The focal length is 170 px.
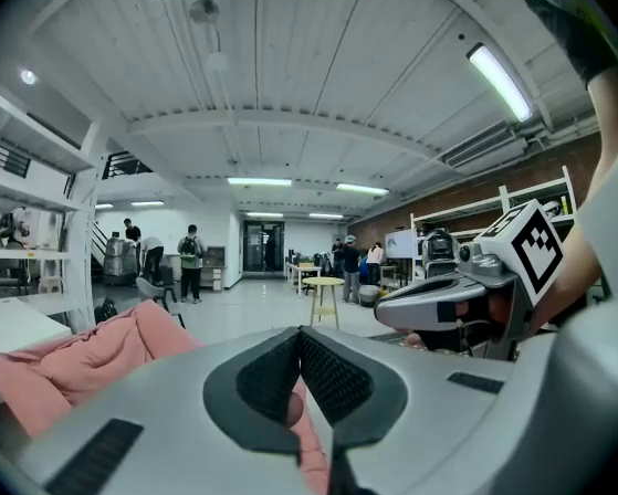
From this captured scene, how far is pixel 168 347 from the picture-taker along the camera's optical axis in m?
0.46

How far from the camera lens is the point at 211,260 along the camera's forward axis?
4477 mm

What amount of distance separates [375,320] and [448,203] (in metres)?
3.17

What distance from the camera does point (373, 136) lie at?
7.042 feet

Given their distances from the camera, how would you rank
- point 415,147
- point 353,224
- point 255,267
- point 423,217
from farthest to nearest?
point 353,224
point 255,267
point 423,217
point 415,147

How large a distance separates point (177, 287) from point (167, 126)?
12.249 ft

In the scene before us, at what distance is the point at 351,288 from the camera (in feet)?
12.69

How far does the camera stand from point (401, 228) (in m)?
4.48

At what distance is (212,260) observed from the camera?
448.7cm

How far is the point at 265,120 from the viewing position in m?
1.79

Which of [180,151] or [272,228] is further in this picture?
[272,228]

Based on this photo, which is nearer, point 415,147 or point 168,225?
point 415,147

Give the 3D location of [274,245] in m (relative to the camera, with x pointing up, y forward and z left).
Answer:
(0.052, 5.495, 1.140)

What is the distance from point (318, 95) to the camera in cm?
161.7

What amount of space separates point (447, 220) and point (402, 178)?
56.36 inches

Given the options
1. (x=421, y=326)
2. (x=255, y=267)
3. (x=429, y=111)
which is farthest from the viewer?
(x=255, y=267)

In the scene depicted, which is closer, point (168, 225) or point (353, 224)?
point (168, 225)

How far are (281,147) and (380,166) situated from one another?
7.034ft

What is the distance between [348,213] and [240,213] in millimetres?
3676

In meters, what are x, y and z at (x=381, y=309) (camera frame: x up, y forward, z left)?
(-0.063, 0.158, -0.074)

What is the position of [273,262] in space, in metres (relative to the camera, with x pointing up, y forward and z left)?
(-0.505, 5.501, 1.178)

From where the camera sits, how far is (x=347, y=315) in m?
2.96

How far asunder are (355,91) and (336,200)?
3866mm
